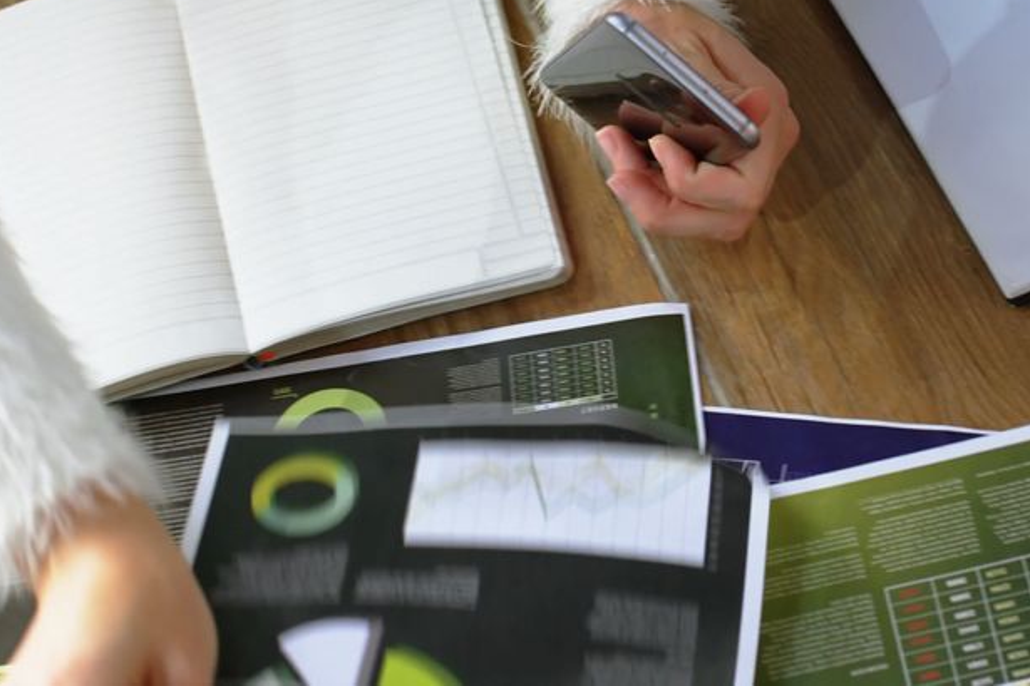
(1) What's the depth of the spot at (593,226) in this frame?
Solution: That's 100.9 cm.
(2) Work out how far the spot at (54,198) is from the camera's viewpoint.
Solution: I'd say 100.1 cm.
(3) Distance from the open notebook located at (260,146) to the spot at (54,198)?
Solution: About 9.4 cm apart.
(4) Roughly how far is the lined notebook page located at (360,124) from the black smartphone located at (647,91) in the actual scene?
Solution: Straight line: 16.2 cm.
(5) what depth is the lined notebook page located at (360,124) at
Solution: 101.9 cm.
